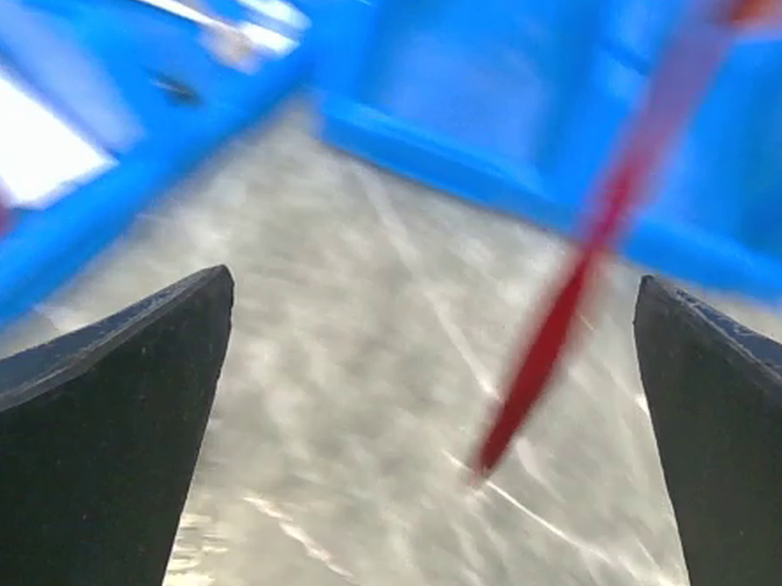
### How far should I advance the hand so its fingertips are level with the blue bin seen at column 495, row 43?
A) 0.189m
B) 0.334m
B

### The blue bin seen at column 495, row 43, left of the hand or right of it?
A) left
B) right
B

